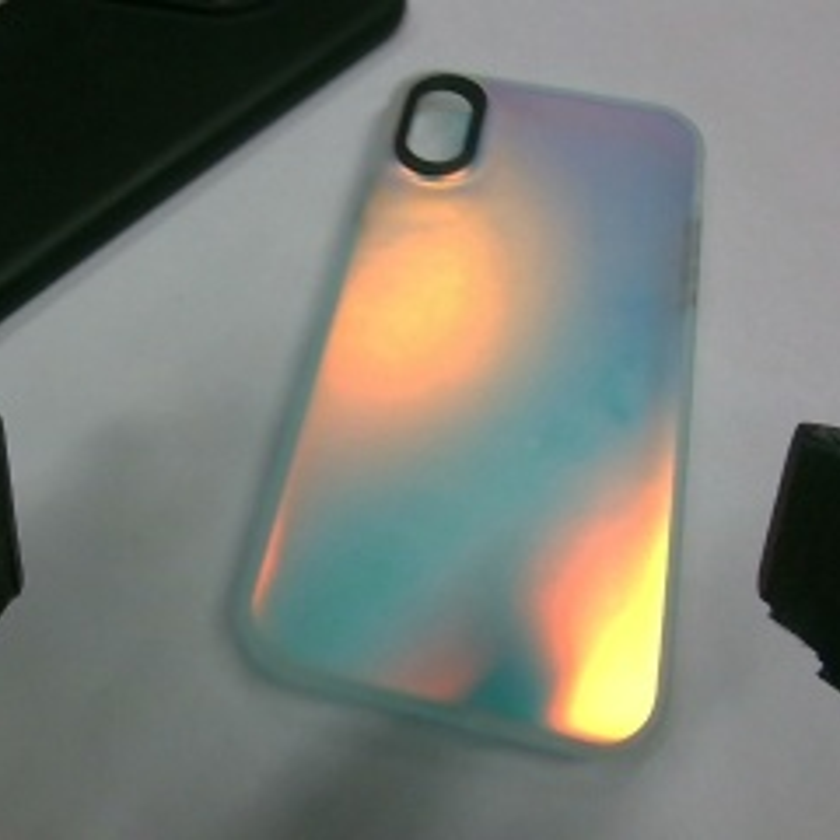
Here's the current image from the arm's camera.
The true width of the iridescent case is 7.8 centimetres.
